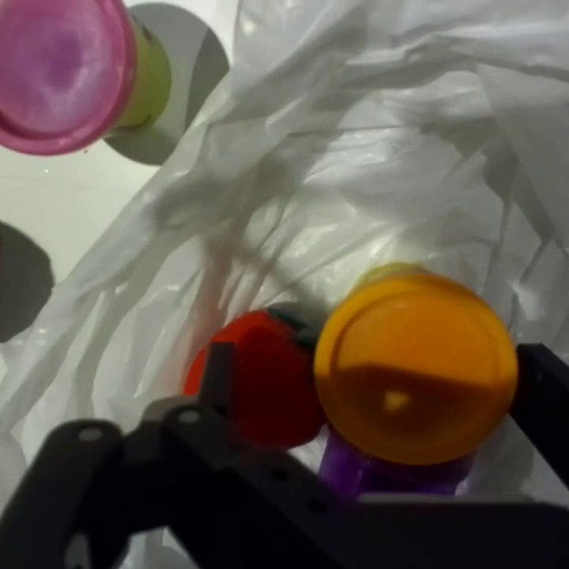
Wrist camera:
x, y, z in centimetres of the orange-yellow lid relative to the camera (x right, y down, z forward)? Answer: 3.8, 1.8, 15.2
